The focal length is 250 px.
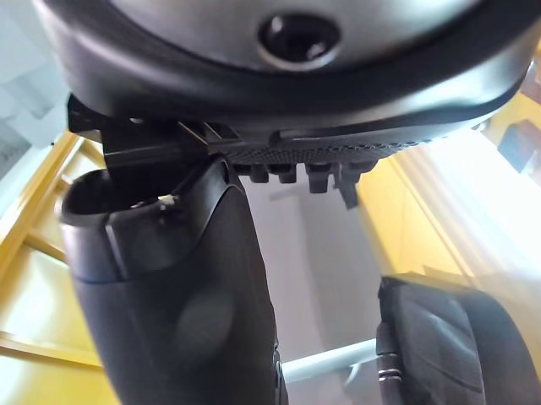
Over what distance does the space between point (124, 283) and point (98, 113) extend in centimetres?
4.3

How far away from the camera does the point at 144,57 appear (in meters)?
0.047

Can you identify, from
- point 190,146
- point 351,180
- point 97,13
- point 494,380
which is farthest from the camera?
point 494,380

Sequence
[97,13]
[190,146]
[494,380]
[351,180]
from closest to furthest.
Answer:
[97,13] → [190,146] → [351,180] → [494,380]

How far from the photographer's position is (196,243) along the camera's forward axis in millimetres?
55

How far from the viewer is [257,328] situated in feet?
0.247

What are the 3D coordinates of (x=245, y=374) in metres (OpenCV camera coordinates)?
(-0.009, 0.047, 0.073)

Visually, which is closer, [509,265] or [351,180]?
[351,180]

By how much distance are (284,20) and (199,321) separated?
0.206 feet

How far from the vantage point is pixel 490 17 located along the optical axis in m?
0.045

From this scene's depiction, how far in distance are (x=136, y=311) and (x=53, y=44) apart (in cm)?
5.6

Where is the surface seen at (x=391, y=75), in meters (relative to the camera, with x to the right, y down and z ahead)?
(0.023, -0.027, 0.051)

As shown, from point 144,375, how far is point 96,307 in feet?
0.061

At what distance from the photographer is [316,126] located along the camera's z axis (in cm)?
6.3

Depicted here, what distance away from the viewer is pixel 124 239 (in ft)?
0.153

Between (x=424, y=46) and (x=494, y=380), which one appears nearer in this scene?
(x=424, y=46)

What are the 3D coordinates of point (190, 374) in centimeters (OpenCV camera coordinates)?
(-2.0, 3.9, 5.9)

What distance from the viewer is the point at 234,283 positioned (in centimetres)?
6.5

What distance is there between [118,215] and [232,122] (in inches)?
1.26

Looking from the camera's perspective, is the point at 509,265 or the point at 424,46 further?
the point at 509,265

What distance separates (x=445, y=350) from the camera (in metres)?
0.100

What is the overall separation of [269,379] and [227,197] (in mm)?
64

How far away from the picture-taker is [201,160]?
0.217 ft
